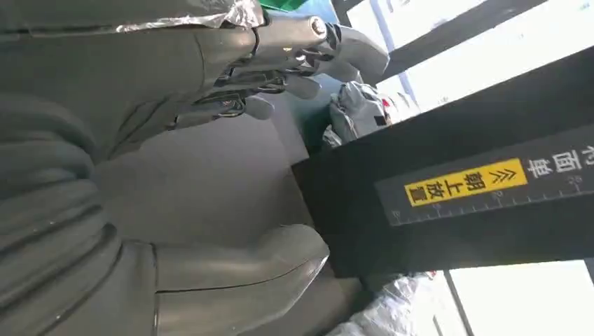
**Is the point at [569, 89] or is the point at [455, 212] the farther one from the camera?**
the point at [455, 212]

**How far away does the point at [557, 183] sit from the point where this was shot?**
225 mm

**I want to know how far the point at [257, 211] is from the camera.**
304 mm

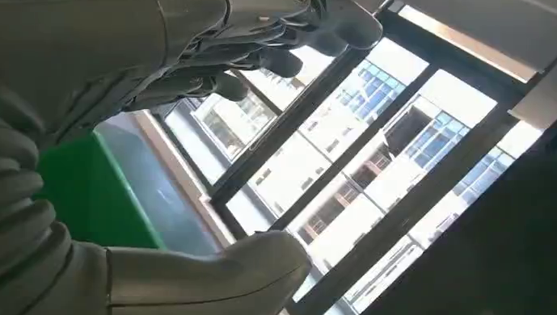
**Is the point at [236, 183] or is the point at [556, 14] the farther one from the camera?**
the point at [236, 183]

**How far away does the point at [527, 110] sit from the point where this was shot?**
1805 mm

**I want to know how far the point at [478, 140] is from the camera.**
2002 mm

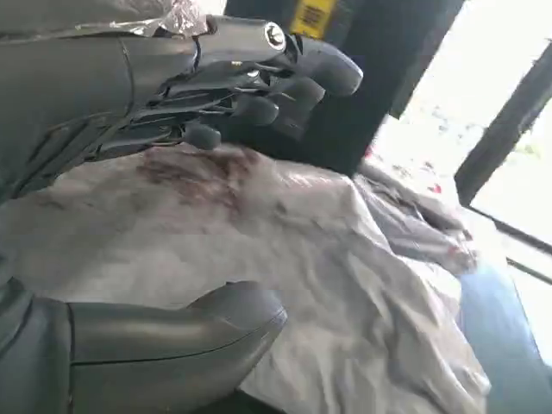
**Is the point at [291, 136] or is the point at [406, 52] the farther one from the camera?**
the point at [291, 136]

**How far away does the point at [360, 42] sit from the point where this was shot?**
257 mm

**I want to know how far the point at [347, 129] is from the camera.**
283 mm

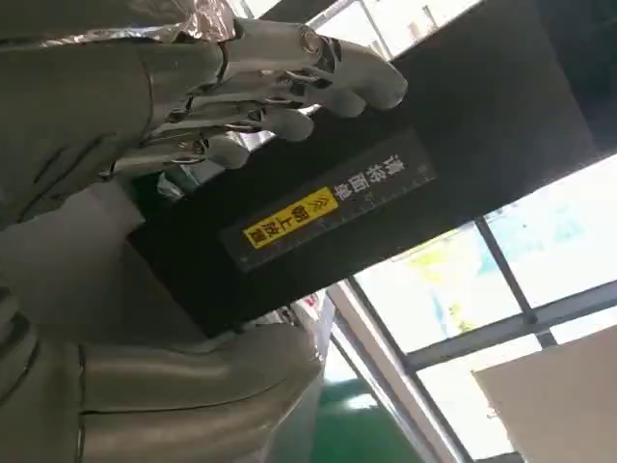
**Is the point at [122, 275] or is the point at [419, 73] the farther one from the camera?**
the point at [122, 275]

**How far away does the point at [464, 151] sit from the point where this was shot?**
336 mm

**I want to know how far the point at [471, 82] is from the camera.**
315 mm

